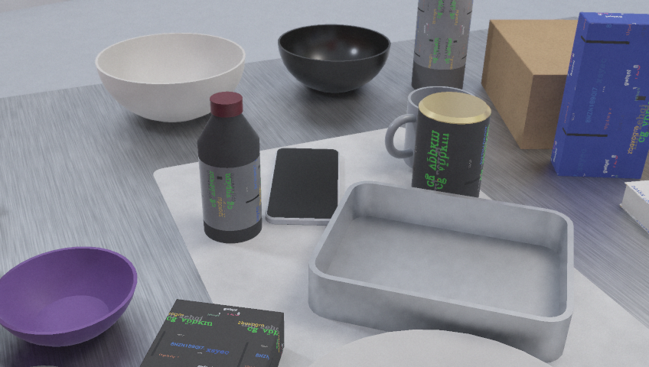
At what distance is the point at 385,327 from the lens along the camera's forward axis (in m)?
0.602

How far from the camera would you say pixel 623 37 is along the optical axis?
75.6 centimetres

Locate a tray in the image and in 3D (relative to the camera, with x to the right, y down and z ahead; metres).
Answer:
(448, 265), at (0.116, 0.077, 0.680)

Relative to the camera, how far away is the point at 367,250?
0.699 metres

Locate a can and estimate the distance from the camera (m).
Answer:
[451, 143], 0.723 m

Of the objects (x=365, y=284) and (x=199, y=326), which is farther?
(x=365, y=284)

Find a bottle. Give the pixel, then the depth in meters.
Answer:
[229, 172], 0.670 meters

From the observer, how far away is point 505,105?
0.960 metres

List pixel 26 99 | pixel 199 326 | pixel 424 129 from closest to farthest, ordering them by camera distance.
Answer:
1. pixel 199 326
2. pixel 424 129
3. pixel 26 99

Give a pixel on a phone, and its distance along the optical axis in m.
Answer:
[304, 186], 0.792 m

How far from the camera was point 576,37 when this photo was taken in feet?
2.589

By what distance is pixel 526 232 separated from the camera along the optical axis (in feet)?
2.325

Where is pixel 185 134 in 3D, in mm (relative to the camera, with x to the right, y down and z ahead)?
(-177, -62, 918)

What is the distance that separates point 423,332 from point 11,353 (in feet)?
1.076

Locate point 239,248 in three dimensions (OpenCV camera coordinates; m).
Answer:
(-0.083, 0.064, 0.703)

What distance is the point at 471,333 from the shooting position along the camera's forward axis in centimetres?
57.9

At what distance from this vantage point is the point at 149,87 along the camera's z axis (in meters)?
0.868

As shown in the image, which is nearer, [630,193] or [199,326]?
[199,326]

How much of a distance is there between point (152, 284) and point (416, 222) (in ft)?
0.885

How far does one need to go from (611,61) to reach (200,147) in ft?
1.451

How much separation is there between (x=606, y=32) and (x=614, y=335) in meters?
0.326
